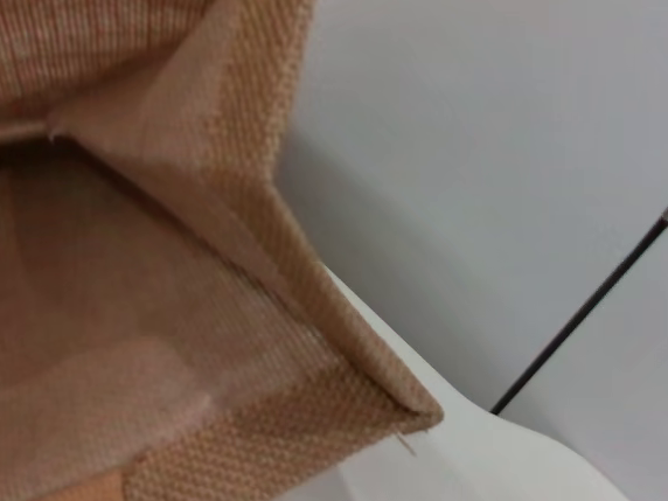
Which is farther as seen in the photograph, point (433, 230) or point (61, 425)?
point (433, 230)

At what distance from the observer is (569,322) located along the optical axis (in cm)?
29.6

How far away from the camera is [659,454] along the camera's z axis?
281 millimetres

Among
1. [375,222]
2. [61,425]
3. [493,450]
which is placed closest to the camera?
[61,425]

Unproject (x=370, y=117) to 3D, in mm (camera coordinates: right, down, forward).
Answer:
(17, -63, 335)

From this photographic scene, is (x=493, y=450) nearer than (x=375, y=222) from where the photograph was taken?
Yes

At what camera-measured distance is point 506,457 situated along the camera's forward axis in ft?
0.910

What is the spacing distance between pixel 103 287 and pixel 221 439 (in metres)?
0.091

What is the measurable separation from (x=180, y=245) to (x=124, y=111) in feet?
0.207

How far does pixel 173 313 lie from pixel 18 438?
6.2cm

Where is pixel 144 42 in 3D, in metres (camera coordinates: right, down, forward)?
(-0.063, -0.069, 0.235)

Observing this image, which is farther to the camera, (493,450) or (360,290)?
(360,290)

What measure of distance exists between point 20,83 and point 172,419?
5.00 inches

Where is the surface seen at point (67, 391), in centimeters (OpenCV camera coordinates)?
(-8.6, 4.5, 22.9)

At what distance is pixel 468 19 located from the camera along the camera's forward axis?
281 millimetres

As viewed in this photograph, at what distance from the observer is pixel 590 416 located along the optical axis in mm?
301

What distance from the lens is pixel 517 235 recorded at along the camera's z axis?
0.300 metres

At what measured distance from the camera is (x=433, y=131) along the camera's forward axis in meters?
0.312

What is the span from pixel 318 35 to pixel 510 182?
0.120 metres

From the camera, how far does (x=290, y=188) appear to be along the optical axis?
39.6cm

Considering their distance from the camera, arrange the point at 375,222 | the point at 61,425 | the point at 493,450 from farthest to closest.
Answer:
the point at 375,222 → the point at 493,450 → the point at 61,425

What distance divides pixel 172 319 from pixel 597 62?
6.91 inches

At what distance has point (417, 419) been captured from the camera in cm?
20.3
